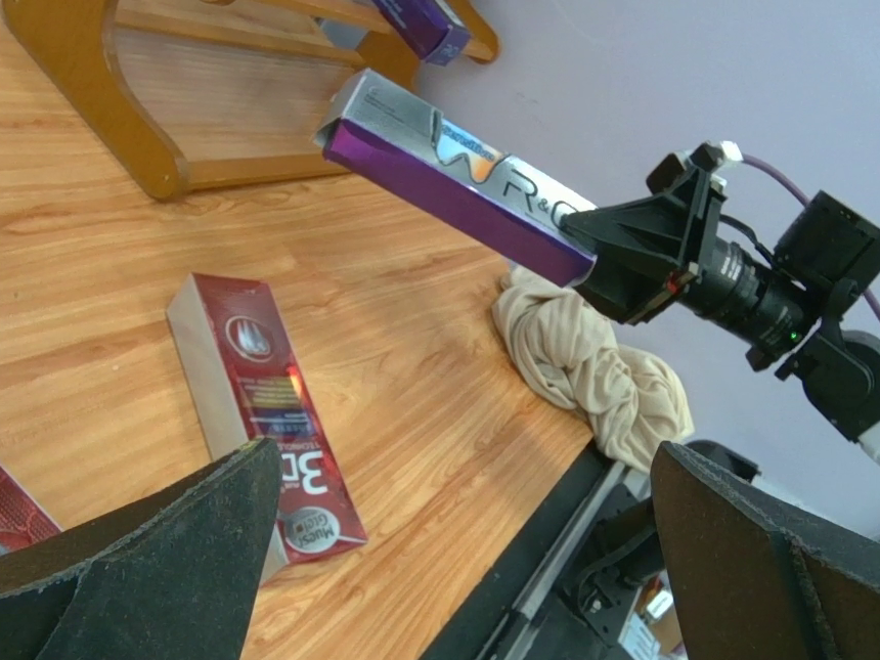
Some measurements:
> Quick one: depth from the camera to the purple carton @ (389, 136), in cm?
~40.3 centimetres
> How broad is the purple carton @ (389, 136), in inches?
~2.3 inches
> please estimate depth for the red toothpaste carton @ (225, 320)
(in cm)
~41.2 centimetres
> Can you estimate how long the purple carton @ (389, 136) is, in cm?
~16.3 centimetres
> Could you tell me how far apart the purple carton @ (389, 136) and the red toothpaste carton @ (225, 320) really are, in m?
~0.152 metres
